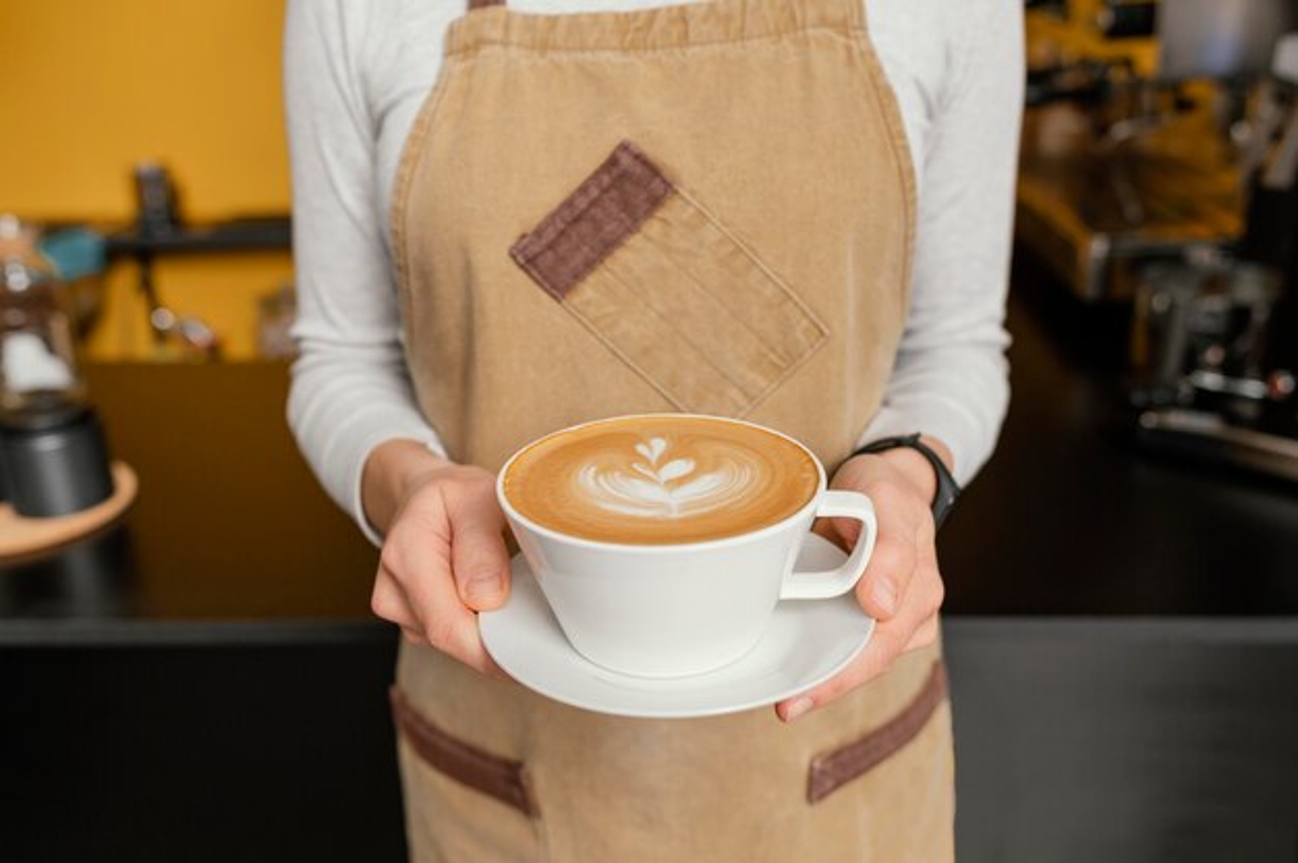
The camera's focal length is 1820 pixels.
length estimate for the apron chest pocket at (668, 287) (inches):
5
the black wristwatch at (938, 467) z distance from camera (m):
0.83
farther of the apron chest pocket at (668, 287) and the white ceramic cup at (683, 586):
apron chest pocket
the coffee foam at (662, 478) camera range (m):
0.71
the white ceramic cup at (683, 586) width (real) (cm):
12
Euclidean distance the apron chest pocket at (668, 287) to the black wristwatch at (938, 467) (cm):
15
